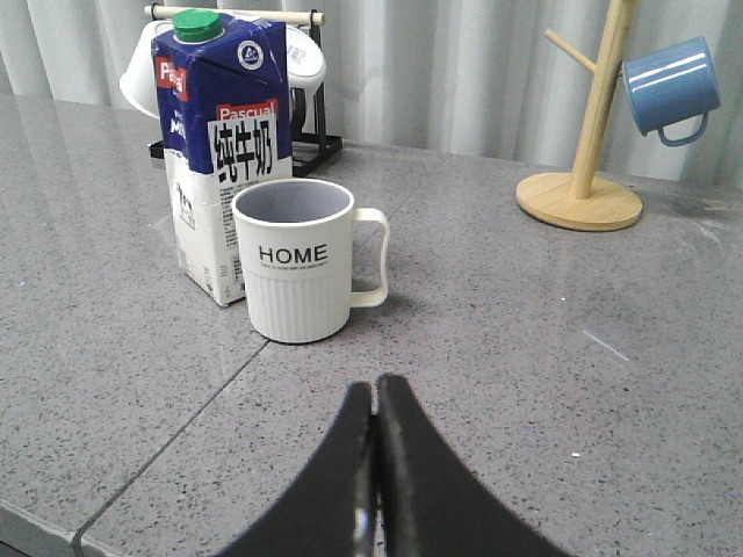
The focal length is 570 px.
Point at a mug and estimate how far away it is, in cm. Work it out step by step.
Pixel: (305, 209)
Edge pixels: (304, 179), (329, 335)
Size in pixels = √((329 − 304)² + (335 − 179)²) = 158 px
Actual size ≈ 11.5 cm
Distance from the camera = focal length × actual size / size in pixels = 570 × 11.5 / 158 = 41.5 cm
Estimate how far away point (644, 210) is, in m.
0.61
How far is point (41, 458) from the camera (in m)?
0.32
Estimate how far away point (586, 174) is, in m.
0.59
